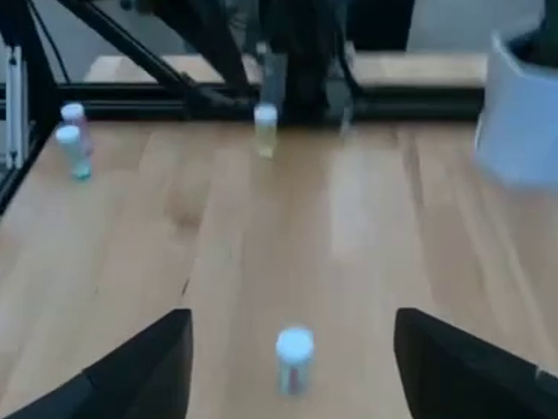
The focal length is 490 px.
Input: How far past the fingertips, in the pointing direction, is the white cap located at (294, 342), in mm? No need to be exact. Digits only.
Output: 224
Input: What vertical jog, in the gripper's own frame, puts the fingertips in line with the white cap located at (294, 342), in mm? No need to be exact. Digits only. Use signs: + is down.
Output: 140
